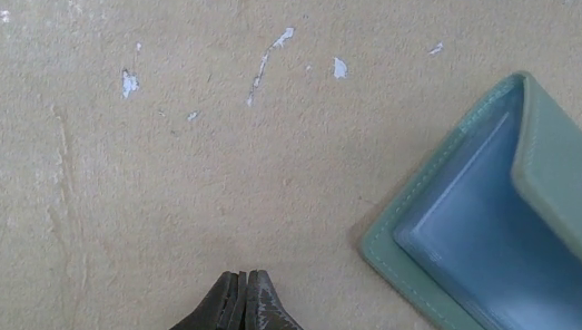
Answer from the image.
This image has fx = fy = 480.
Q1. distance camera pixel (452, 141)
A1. 171 millimeters

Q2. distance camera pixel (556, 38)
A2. 186 millimeters

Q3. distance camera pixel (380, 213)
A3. 169 millimeters

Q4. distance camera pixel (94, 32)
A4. 155 millimeters

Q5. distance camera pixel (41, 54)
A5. 152 millimeters

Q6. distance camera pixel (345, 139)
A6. 168 millimeters

